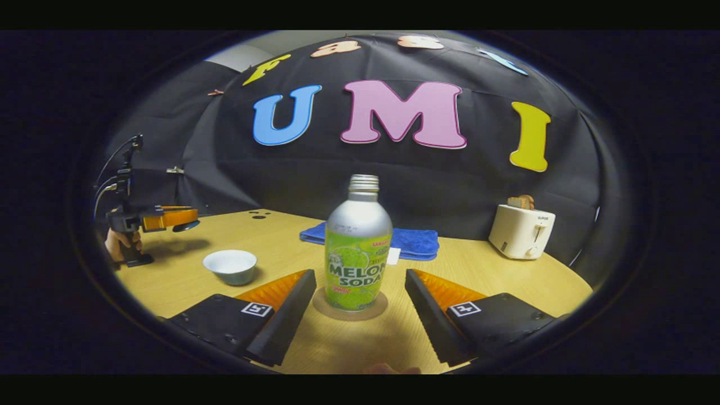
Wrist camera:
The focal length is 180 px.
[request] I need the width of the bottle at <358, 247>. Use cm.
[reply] 5.8 cm
